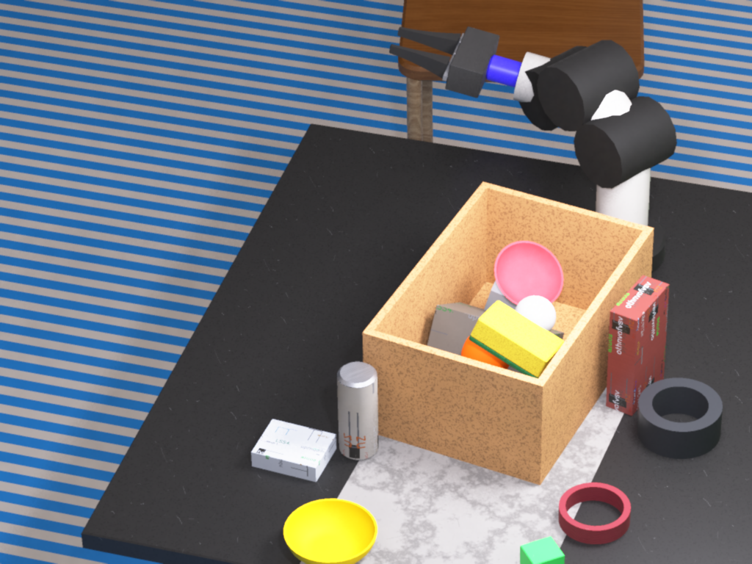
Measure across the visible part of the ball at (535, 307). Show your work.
Real size ≈ 5.1 cm
Edges: (522, 299), (554, 319)
Apparent size = √((554 - 522)² + (319 - 299)²) = 38 px
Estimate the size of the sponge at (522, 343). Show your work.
Real size ≈ 11.0 cm
Edges: (480, 317), (550, 361)
Apparent size = √((550 - 480)² + (361 - 317)²) = 83 px
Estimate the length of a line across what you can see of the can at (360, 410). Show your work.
Real size ≈ 5.3 cm
Edges: (337, 411), (377, 410)
Apparent size = √((377 - 337)² + (411 - 410)²) = 40 px
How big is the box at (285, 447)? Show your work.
Real size ≈ 9.8 cm
Edges: (258, 441), (329, 459)
Apparent size = √((329 - 258)² + (459 - 441)²) = 73 px
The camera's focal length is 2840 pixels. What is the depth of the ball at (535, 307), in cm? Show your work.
Distance = focal length × real size / apparent size = 2840 × 5.1 / 38 = 381.2 cm
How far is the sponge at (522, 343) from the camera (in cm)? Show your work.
Distance = focal length × real size / apparent size = 2840 × 11.0 / 83 = 376.4 cm
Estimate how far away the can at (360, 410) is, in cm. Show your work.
Distance = focal length × real size / apparent size = 2840 × 5.3 / 40 = 376.3 cm
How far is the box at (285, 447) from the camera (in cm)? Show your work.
Distance = focal length × real size / apparent size = 2840 × 9.8 / 73 = 381.3 cm
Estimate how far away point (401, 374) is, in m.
3.762
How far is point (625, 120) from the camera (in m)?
3.997
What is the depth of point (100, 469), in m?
4.899
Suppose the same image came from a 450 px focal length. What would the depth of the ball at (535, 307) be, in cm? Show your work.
Distance = focal length × real size / apparent size = 450 × 5.1 / 38 = 60.4 cm
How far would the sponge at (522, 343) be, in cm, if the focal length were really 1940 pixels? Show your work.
Distance = focal length × real size / apparent size = 1940 × 11.0 / 83 = 257.1 cm
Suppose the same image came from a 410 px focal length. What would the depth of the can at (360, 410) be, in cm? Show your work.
Distance = focal length × real size / apparent size = 410 × 5.3 / 40 = 54.3 cm
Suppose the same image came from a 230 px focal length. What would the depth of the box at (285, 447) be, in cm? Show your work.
Distance = focal length × real size / apparent size = 230 × 9.8 / 73 = 30.9 cm
